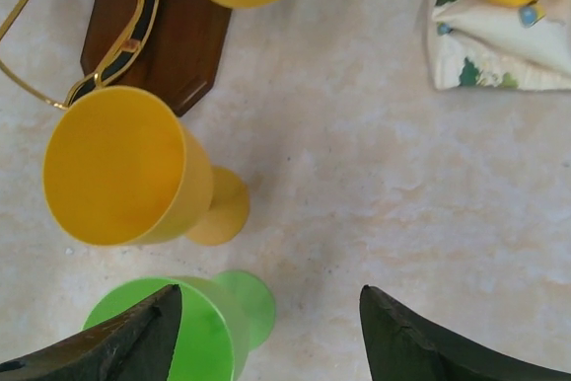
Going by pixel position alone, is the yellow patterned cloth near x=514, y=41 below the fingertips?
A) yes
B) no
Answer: B) no
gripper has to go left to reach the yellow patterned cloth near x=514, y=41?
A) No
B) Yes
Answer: A) No
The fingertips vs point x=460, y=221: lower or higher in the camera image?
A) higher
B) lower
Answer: B) lower
